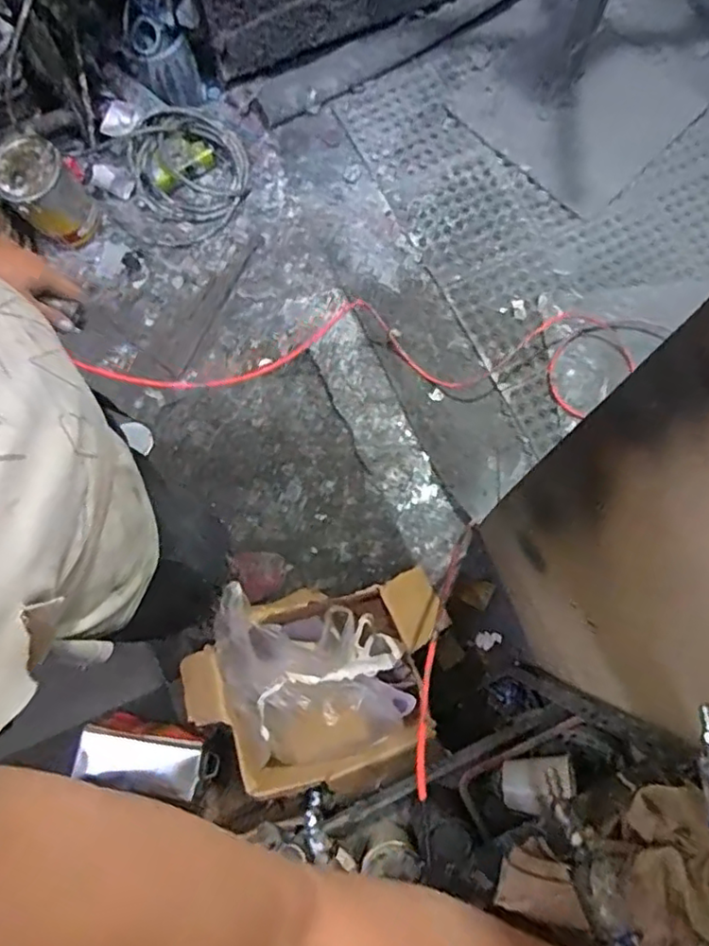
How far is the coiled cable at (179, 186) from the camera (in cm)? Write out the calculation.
Opposite edges: (185, 107), (185, 248)
True size ≈ 36.4 cm
Size in the image = 248 - 107 = 141 px
Focal length ≈ 600 px
Distance = focal length * true size / size in the image = 600 * 36.4 / 141 = 154.9 cm
